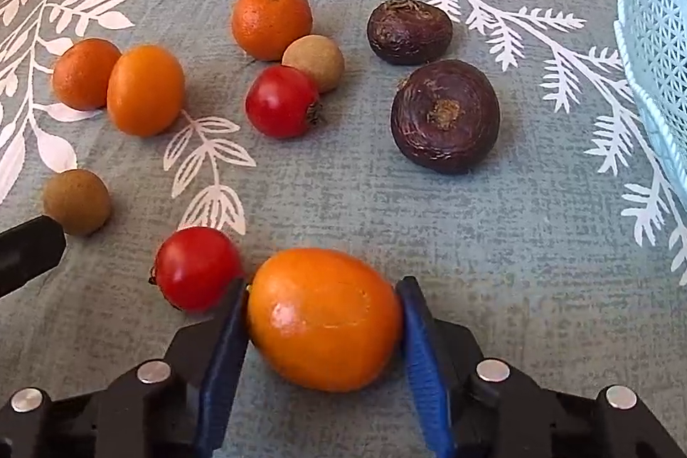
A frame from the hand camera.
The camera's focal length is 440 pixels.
I'd like to know the width of the smooth oval orange fruit. [inches] Around 1.5 inches, I'd say.
Of the leaf-print grey-green tablecloth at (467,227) and the smooth oval orange fruit, which is a longer way from the camera? That's the leaf-print grey-green tablecloth.
From this vantage point, how far off is the small red tomato (inches)? Depth: 4.8 inches.
